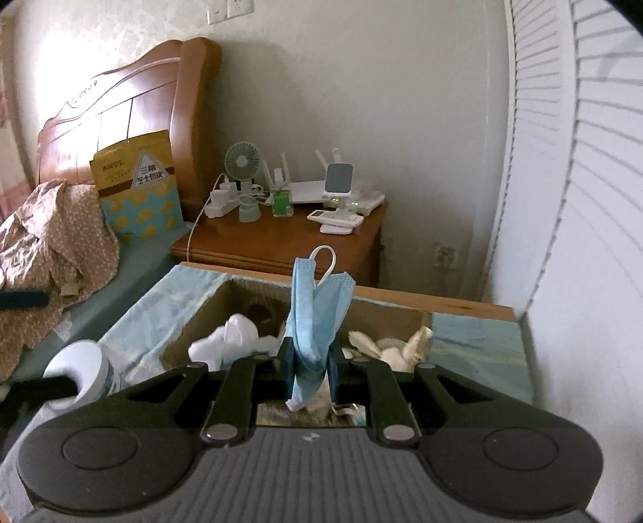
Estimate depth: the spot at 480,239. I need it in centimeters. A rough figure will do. Measured from the camera, the spot at 480,239 is 80 cm away.
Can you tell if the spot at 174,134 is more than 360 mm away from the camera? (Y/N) Y
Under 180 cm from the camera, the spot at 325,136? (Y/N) Y
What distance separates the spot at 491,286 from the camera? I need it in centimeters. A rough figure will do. The spot at 491,286 is at a depth of 72 cm.
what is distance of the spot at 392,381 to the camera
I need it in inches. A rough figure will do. The spot at 392,381 lies at roughly 3 in from the camera.
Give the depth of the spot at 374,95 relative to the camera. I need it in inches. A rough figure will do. Along the camera's viewing axis, the spot at 374,95 is 28 in out.
